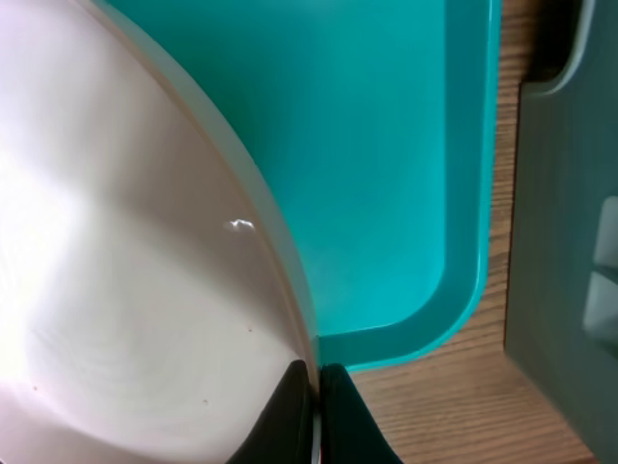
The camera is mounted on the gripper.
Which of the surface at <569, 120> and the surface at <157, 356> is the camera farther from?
The surface at <569, 120>

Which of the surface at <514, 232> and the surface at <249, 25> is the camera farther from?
The surface at <514, 232>

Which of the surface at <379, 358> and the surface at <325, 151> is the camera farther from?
The surface at <379, 358>

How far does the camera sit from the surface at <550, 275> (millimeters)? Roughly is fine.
187 millimetres

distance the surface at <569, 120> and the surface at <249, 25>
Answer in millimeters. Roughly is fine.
129 millimetres

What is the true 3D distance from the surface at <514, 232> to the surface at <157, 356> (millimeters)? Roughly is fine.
174 millimetres

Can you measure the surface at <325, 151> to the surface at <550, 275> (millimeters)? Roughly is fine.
116 millimetres

